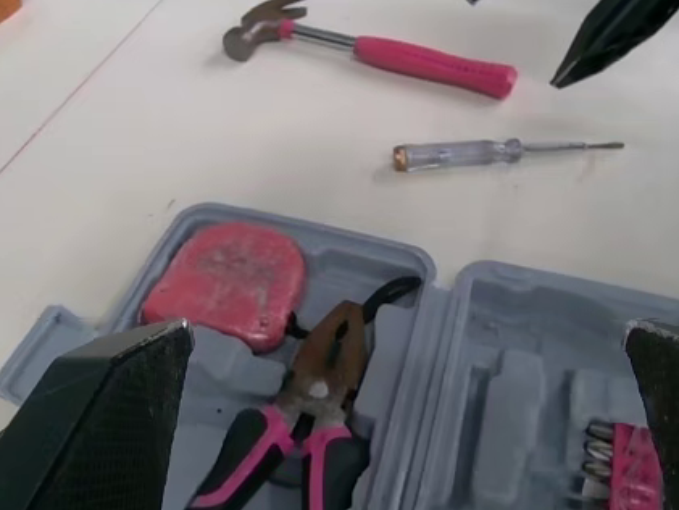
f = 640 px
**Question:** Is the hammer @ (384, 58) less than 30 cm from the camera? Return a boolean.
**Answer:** false

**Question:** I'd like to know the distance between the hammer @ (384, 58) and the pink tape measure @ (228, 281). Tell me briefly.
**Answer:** 20.3 cm

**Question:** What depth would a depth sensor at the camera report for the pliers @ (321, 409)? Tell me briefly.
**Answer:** 23.0 cm or so.

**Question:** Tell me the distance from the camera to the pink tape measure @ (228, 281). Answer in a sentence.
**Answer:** That's 26.7 cm.

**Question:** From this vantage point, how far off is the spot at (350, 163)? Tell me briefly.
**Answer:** About 34.9 cm.

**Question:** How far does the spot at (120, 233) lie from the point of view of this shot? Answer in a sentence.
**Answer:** The camera is 31.3 cm from the spot at (120, 233).

